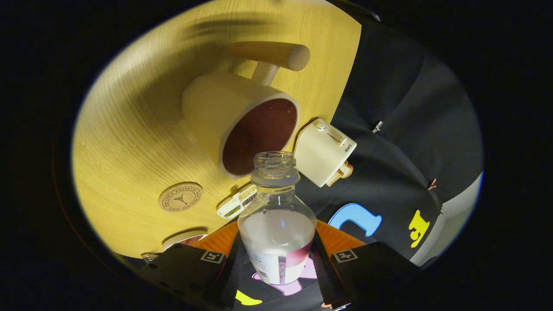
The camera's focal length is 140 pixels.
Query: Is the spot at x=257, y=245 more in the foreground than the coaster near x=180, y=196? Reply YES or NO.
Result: YES
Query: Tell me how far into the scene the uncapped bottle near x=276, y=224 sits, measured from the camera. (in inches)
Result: 3.5
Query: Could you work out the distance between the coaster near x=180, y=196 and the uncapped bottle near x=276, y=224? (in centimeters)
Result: 20.8
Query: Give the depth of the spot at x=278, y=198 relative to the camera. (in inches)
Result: 3.7
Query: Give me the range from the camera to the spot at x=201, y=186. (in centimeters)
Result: 23.5
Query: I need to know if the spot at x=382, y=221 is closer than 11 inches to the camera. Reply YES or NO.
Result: NO
